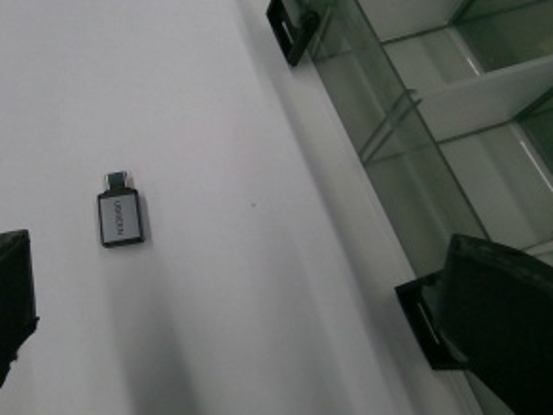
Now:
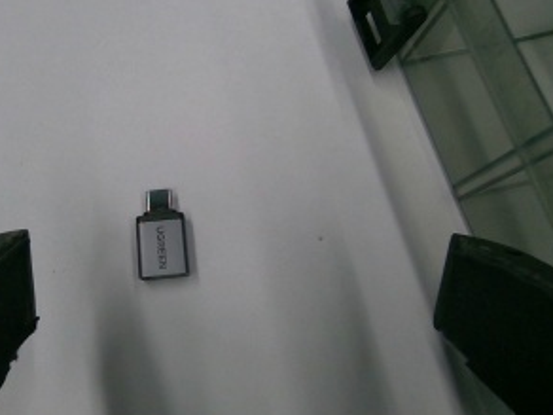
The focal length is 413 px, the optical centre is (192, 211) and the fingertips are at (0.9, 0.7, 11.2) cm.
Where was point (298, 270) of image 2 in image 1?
[236, 231]
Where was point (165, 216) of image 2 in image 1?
[122, 193]
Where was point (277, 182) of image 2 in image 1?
[215, 161]
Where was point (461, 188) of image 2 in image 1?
[363, 154]
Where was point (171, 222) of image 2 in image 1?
[126, 197]
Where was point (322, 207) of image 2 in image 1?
[254, 179]
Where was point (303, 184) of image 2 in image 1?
[238, 162]
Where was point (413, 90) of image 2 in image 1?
[325, 81]
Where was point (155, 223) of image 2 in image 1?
[113, 199]
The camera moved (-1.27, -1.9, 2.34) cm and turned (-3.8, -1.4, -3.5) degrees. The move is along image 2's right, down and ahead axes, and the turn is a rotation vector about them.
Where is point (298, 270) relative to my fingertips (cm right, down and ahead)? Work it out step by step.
In image 1: (236, 231)
Lens distortion: small
Corrected for the turn = (236, 231) rotated by (3.8, 1.4, 3.5) degrees = (246, 207)
Disparity in y = 207 - 270 = -63 px
Pixels from centre = 207 - 211 = -4 px
Depth = (focal length · move down - pixels from centre · move ahead) / disparity = (413 · (-1.9) - (-4) · 2.34) / (-63) = (-784.7 - (-9.36)) / (-63) = -775.34 / (-63) = 12.3 cm
Right of the camera = (x - centre x) · depth / focal length = (298 - 192) · 12.3 / 413 = 3.2 cm
Down from the camera = (y - centre y) · depth / focal length = (270 - 211) · 12.3 / 413 = 1.8 cm
Offset = (right, down, depth) - fingertips = (3.2, 1.8, 12.3) - (0.9, 0.7, 11.2) = (2.3, 1.1, 1.1) cm
Between the fingers? maybe
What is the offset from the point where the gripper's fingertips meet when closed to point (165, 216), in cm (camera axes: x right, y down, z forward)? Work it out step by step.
In image 1: (122, 193)
Lens distortion: small
Corrected for the turn = (122, 193) rotated by (3.8, 1.4, 3.5) degrees = (134, 162)
Disparity in y = 162 - 216 = -54 px
Pixels from centre = 162 - 211 = -49 px
Depth = (focal length · move down - pixels from centre · move ahead) / disparity = (413 · (-1.9) - (-49) · 2.34) / (-54) = (-784.7 - (-114.66)) / (-54) = -670.04 / (-54) = 12.4 cm
Right of the camera = (x - centre x) · depth / focal length = (165 - 192) · 12.4 / 413 = -0.8 cm
Down from the camera = (y - centre y) · depth / focal length = (216 - 211) · 12.4 / 413 = 0.2 cm
Offset = (right, down, depth) - fingertips = (-0.8, 0.2, 12.4) - (0.9, 0.7, 11.2) = (-1.7, -0.5, 1.2) cm
Between the fingers? maybe
